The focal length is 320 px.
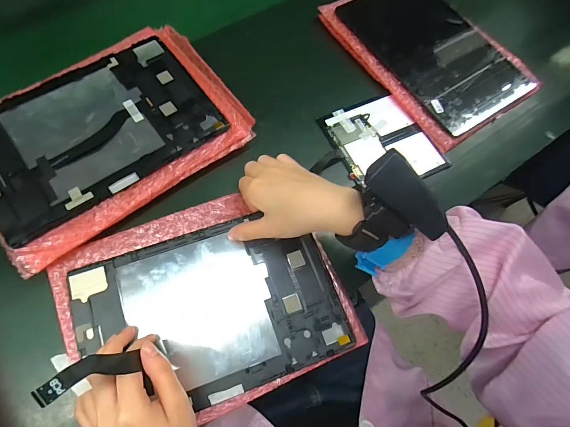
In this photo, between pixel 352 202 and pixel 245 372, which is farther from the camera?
pixel 245 372

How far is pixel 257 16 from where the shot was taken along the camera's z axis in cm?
46.7

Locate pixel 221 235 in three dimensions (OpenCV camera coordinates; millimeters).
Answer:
(-69, 24, 338)

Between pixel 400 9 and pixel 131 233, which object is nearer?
pixel 131 233

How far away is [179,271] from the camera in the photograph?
1.052 ft

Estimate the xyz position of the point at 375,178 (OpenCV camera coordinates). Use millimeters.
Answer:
(65, -26, 240)

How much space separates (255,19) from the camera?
0.465 meters

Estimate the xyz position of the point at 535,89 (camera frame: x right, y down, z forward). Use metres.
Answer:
(0.332, -0.164, 0.454)

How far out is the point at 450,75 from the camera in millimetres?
444

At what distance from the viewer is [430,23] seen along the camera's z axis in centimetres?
48.3

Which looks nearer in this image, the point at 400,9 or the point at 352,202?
the point at 352,202

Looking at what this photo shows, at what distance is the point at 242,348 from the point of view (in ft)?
1.001

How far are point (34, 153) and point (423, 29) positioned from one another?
1.716ft

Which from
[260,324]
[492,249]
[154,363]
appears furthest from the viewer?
[260,324]

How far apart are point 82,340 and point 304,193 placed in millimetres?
247

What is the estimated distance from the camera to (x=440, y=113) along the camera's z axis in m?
0.422

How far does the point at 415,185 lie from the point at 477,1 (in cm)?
60.3

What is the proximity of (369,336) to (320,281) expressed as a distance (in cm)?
24.9

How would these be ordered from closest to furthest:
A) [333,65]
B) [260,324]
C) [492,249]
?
1. [492,249]
2. [260,324]
3. [333,65]

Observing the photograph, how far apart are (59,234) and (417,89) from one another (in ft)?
1.481

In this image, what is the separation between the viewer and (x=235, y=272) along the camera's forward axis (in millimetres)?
330

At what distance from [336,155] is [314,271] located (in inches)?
5.67

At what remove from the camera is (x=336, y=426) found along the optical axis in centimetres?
40.8
